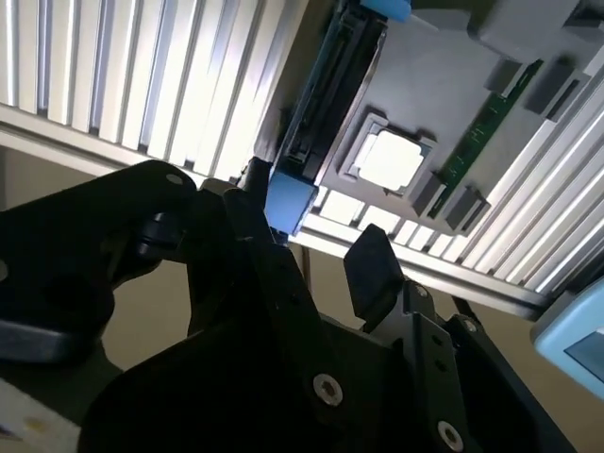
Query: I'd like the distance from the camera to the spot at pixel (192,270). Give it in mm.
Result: 105 millimetres
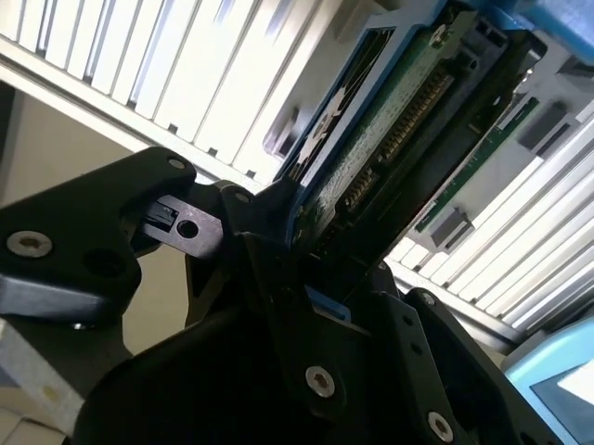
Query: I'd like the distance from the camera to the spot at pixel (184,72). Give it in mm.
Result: 310 millimetres
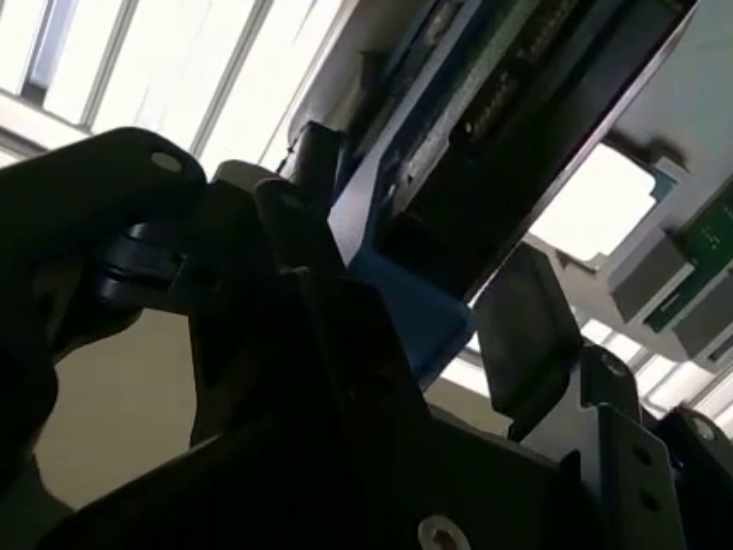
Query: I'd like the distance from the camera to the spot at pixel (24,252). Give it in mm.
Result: 78 millimetres
